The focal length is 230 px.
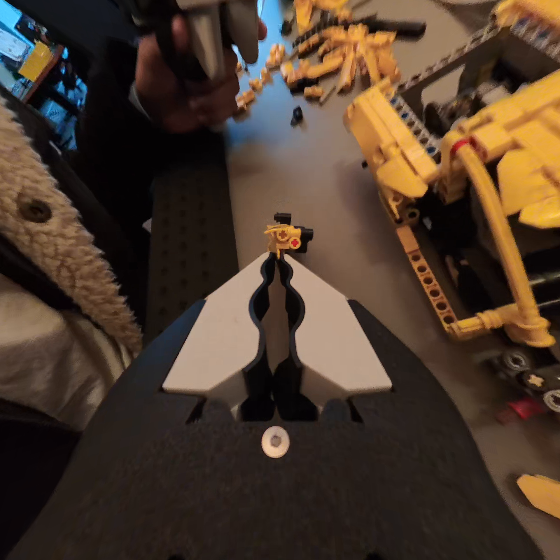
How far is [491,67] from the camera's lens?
144mm

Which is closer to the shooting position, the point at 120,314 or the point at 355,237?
the point at 355,237

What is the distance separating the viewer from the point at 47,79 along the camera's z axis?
7.629ft

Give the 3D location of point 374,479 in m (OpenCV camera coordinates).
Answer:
(0.018, 0.038, 0.044)

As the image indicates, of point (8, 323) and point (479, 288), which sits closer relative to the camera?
point (479, 288)

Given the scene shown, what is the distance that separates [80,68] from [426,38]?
3.469 metres

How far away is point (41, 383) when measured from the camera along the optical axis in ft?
0.607

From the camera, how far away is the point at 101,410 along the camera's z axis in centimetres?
5.9

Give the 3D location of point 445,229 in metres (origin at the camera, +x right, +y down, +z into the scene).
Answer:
(0.094, -0.029, 0.133)

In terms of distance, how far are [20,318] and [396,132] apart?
0.947 feet

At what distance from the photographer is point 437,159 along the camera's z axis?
0.125 m

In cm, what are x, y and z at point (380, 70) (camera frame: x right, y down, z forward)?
(9.0, -18.7, 21.0)

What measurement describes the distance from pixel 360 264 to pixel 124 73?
0.347 meters

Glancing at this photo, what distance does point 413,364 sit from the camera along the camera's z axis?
0.070m

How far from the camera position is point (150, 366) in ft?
0.229

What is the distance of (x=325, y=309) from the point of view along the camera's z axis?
91 mm

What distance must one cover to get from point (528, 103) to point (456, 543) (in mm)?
135

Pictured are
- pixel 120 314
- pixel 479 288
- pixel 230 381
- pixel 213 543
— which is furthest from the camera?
pixel 120 314

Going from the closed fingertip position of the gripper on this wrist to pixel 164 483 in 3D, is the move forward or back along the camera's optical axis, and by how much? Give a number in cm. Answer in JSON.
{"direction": "back", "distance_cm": 10.8}

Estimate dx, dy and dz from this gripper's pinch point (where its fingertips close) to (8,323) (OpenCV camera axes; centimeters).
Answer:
(-19.8, 4.7, 1.9)

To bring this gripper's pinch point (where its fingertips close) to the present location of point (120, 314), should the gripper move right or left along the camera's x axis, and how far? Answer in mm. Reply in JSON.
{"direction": "left", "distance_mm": 161}

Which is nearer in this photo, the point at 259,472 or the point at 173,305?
the point at 259,472

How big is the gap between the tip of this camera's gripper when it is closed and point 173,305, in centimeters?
11.9

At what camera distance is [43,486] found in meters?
0.163

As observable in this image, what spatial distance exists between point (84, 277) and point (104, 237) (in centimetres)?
7.0

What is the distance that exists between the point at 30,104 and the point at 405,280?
13.097 feet

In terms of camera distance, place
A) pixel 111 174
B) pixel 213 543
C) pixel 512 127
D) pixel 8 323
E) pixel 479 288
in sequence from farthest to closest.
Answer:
1. pixel 111 174
2. pixel 8 323
3. pixel 479 288
4. pixel 512 127
5. pixel 213 543
